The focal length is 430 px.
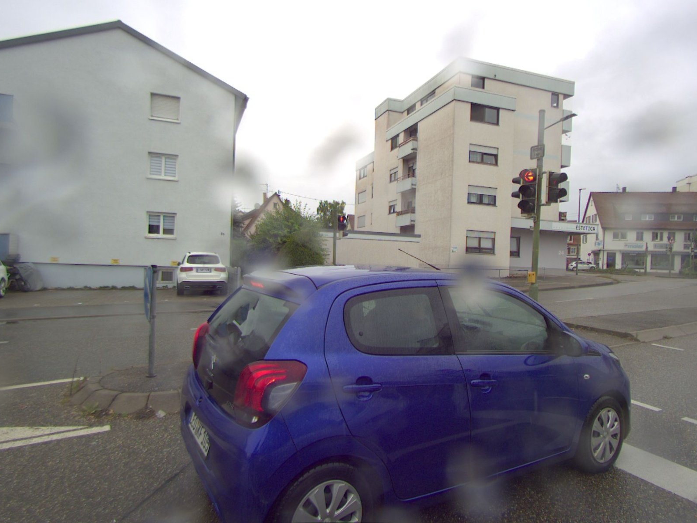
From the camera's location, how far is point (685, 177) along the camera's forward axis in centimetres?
7571

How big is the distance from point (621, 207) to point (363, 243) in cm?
6533

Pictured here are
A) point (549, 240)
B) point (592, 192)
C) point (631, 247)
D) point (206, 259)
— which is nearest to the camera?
point (206, 259)

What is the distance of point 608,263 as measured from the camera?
64522mm

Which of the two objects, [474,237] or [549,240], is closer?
[474,237]

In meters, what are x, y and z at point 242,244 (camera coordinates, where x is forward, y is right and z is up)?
(34.90, -8.68, 1.34)

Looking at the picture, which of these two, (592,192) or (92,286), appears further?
(592,192)

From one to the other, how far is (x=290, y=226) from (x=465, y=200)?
1619 cm

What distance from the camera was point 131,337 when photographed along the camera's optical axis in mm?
19259

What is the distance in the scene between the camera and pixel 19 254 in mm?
17819

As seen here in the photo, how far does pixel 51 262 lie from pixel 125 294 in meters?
3.22

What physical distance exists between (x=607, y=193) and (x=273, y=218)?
7197 centimetres

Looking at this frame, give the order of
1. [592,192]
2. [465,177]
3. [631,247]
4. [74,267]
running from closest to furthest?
1. [74,267]
2. [465,177]
3. [631,247]
4. [592,192]

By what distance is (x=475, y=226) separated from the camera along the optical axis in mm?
30273

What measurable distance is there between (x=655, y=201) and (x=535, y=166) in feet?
254

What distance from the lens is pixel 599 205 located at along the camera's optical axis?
71365 millimetres

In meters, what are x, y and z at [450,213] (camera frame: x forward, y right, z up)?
(29.57, 7.01, 3.18)

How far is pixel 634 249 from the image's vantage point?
72.7 meters

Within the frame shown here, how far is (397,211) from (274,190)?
32550 mm

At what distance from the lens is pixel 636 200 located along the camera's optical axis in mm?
70641

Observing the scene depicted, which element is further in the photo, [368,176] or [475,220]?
[368,176]

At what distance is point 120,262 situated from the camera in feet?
63.1

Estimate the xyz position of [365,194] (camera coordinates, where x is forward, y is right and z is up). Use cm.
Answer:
(4883, 193, 737)
